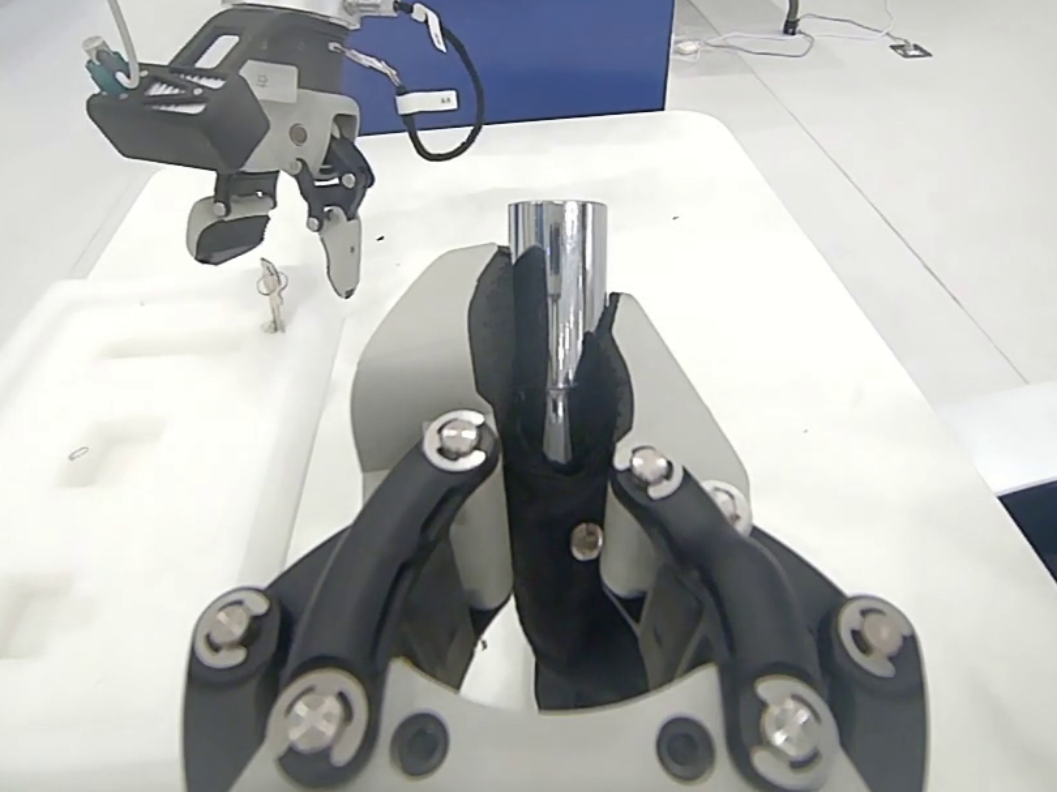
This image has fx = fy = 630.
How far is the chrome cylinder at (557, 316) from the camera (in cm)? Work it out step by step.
True span ≈ 5.2 cm
Endpoints: (557, 201), (557, 462)
Apparent span = 462 - 201 = 261 px
Depth = focal length × true span / apparent span = 630 × 5.2 / 261 = 12.6 cm
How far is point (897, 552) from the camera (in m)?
0.32
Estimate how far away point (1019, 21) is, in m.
2.56
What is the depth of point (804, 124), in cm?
195.2
